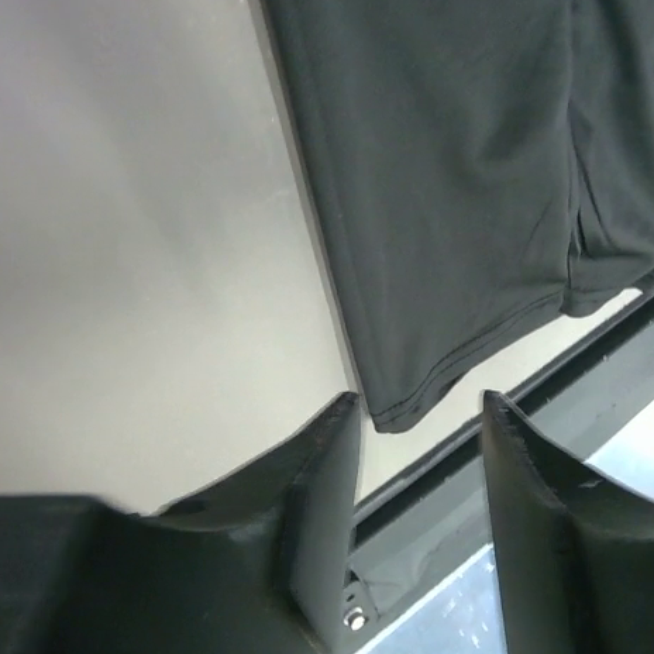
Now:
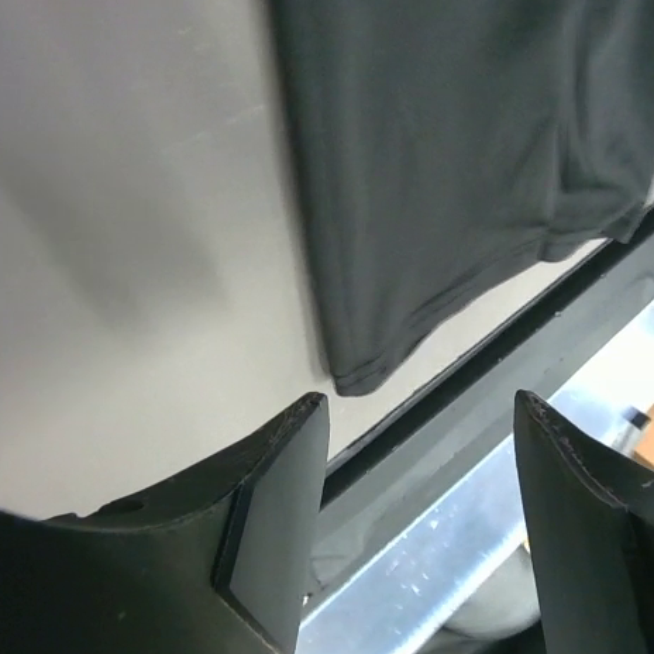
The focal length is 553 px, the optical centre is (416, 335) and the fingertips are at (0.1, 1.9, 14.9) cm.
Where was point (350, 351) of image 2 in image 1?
[383, 393]
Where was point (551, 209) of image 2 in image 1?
[569, 268]
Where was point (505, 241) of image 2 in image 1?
[525, 296]
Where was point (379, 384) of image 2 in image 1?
[416, 422]
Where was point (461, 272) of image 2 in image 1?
[484, 324]
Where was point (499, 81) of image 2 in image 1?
[506, 168]
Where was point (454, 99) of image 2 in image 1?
[467, 182]
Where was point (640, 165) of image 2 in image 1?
out of view
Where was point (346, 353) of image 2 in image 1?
[379, 394]
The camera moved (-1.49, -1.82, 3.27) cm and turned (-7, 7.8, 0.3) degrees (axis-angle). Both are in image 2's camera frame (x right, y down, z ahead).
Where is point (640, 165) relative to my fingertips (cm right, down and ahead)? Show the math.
Same point in image 1: out of view, so can't triangulate
Depth: about 27.2 cm
Right of the camera: about 11.2 cm
Down from the camera: about -8.4 cm
From the fingertips = (right, down, depth) - fingertips = (11.2, -8.4, 27.2) - (0.1, 1.9, 14.9) = (11.1, -10.3, 12.3) cm
Between the fingers? no
